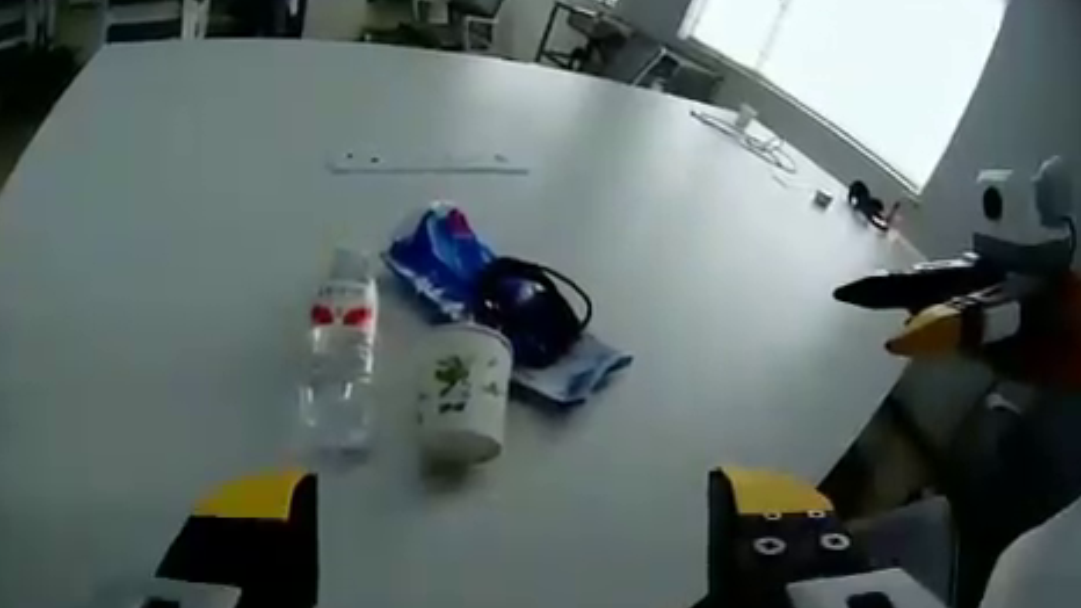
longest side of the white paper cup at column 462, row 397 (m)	0.095
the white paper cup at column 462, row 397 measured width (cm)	6.3
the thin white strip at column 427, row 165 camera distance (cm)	63.9
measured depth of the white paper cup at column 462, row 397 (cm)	29.9
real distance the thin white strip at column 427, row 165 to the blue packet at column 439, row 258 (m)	0.247
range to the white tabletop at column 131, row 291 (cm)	32.1
